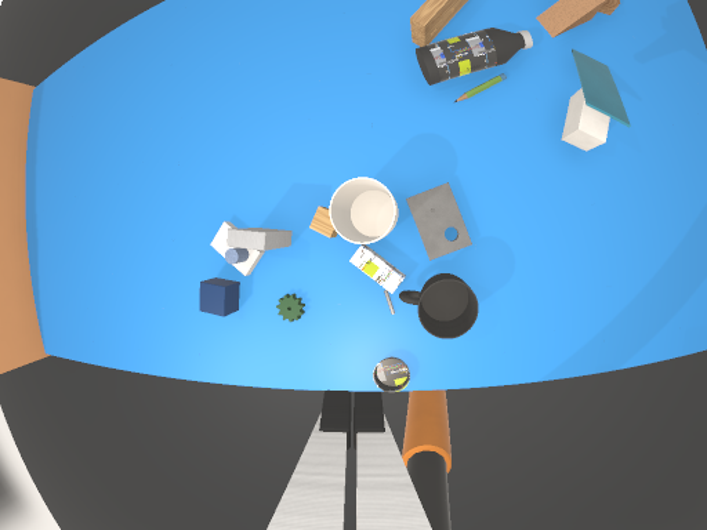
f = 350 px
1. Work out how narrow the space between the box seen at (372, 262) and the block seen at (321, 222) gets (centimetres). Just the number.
4.1
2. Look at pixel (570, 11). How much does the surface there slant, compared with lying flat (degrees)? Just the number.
34
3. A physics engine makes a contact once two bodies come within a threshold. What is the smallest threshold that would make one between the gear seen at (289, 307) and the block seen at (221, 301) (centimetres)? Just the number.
7.7
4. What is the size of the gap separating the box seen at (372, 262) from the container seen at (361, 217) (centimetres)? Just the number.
0.9
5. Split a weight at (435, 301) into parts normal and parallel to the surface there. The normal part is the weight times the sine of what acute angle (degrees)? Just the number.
90
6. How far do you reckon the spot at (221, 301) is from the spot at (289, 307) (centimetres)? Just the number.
11.1
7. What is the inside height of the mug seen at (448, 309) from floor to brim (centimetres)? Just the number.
7.3
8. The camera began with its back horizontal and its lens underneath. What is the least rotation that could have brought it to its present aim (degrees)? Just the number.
13
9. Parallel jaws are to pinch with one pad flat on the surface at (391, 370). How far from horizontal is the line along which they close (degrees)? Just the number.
90
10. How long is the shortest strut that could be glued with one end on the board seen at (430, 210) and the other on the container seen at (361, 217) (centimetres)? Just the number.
1.5
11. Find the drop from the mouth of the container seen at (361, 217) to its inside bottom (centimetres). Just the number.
10.0
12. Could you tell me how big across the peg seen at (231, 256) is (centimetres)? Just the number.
2.5
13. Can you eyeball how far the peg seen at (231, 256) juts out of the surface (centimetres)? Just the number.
3.6
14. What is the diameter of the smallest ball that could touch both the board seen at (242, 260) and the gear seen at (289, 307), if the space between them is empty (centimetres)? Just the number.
6.9
